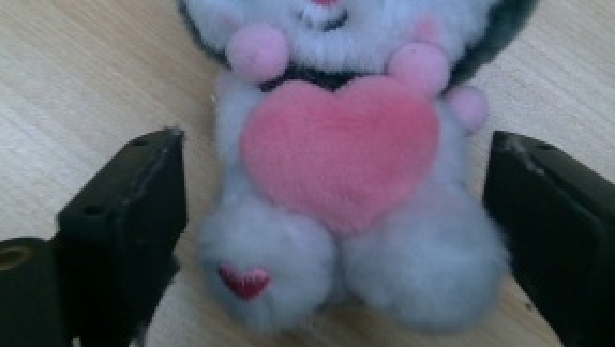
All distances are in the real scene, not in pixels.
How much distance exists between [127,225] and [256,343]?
0.07 m

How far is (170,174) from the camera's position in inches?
3.38

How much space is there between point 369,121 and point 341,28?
18mm

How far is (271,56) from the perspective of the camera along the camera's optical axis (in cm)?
7.7

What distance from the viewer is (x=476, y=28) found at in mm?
78

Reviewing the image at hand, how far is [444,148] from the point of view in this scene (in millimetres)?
79

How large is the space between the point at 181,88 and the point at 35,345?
8.1 cm

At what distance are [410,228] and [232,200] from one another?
0.095 feet

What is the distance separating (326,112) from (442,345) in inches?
3.16

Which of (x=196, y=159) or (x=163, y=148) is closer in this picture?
(x=163, y=148)

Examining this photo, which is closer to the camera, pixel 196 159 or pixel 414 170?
pixel 414 170

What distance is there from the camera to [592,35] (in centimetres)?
12.5

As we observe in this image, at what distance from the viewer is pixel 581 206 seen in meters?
0.07

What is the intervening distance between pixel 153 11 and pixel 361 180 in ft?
0.27

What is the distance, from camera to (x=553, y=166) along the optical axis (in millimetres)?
77

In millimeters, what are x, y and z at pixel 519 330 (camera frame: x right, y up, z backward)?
(55, -40, -124)

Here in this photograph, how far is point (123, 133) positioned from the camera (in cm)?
11.9

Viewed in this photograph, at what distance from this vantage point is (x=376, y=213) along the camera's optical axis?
7.1cm

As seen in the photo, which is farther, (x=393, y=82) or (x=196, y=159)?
(x=196, y=159)

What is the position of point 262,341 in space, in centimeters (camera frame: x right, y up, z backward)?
(-1.1, -4.2, -12.0)

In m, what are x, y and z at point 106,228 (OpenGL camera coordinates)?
(-0.028, -0.007, -0.064)
